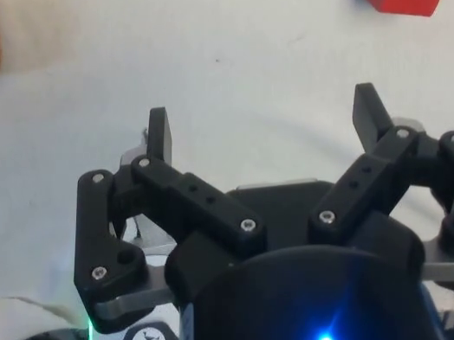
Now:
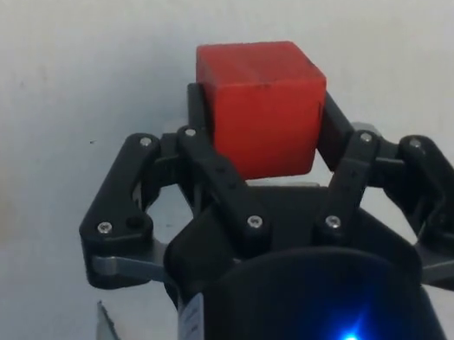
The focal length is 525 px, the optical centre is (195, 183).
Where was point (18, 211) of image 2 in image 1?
[83, 30]
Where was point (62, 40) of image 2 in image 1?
out of view
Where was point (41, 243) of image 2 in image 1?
[99, 66]
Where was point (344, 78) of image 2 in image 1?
out of view
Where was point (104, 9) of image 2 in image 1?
out of view
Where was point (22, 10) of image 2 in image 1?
out of view
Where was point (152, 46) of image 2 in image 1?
out of view
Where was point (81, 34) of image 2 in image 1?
out of view
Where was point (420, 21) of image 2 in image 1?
out of view
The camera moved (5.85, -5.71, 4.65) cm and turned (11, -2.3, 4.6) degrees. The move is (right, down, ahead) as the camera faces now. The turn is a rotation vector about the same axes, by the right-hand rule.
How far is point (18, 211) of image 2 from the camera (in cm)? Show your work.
In image 1: (83, 30)
Lens distortion: small
With the camera's turn undone = (83, 30) rotated by (-11, 2.3, -4.6) degrees = (101, 144)
Parallax in x = 101 - 18 = 83 px
Pixels from centre = 101 - 195 = -94 px
Depth = (focal length * move right - pixels from centre * move ahead) / parallax = (525 * 5.85 - (-94) * 4.65) / 83 = (3071.25 - (-437.1)) / 83 = 3508.35 / 83 = 42.3 cm
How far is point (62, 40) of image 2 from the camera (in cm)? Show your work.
In image 1: out of view, so can't triangulate
Depth by eye ~ 36.3 cm
